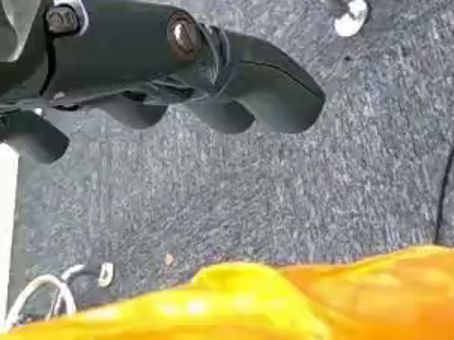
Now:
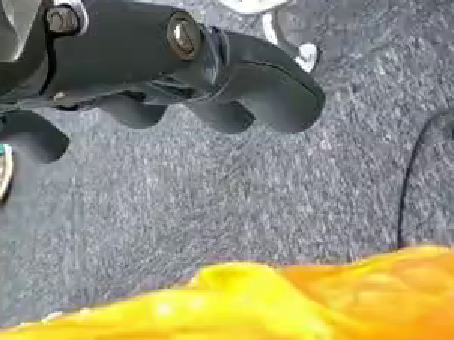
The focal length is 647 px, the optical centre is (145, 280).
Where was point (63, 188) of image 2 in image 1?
[92, 137]
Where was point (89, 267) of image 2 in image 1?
[114, 220]
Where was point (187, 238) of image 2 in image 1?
[216, 198]
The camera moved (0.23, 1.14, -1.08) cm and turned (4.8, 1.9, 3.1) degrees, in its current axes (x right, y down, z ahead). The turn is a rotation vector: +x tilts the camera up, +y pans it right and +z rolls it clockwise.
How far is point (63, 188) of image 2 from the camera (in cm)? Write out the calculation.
Match in image 1: (92, 137)
Lens distortion: small
Without the rotation = (92, 137) rotated by (-4.8, -1.9, -3.1) degrees = (65, 196)
Disparity in y = 196 - 188 = 8 px, too small to triangulate
Depth ≈ 74.5 cm
